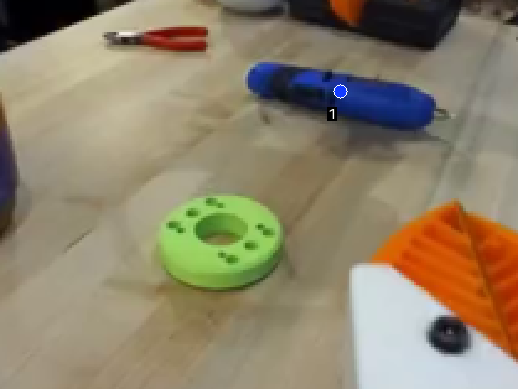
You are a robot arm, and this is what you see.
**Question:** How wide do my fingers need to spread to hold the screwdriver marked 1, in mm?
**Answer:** Maybe 43 millimetres.

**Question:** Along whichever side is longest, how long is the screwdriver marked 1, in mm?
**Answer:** 208 millimetres end to end.

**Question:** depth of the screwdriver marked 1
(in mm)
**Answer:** About 582 millimetres from the camera.

